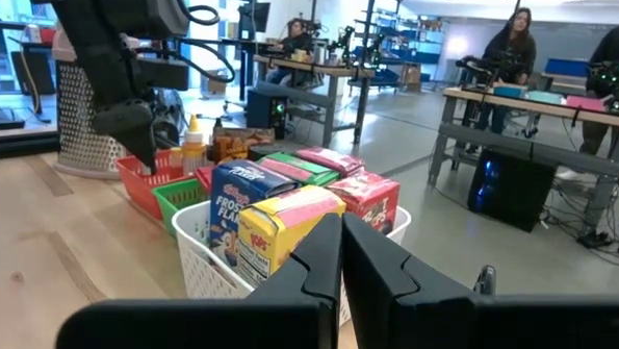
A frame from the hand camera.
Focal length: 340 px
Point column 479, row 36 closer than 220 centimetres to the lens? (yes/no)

no

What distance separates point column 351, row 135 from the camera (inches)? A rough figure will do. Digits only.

119

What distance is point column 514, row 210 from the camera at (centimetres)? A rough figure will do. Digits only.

190

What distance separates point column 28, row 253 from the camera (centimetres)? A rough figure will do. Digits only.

36

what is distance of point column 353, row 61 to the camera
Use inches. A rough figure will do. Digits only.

100

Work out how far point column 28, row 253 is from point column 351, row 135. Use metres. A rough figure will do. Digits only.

2.79

